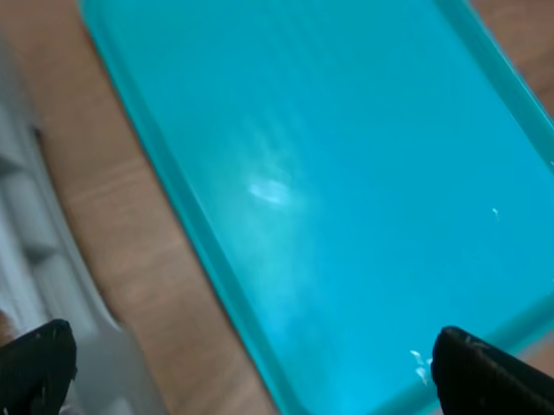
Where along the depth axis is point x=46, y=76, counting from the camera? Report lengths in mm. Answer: 286 mm
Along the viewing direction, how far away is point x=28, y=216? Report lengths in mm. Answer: 192 mm
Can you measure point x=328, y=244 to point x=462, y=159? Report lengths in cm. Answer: 13.7 cm
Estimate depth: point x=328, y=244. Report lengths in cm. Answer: 28.2 cm
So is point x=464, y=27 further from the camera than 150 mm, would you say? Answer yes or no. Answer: yes
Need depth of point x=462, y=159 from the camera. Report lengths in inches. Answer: 12.5 in
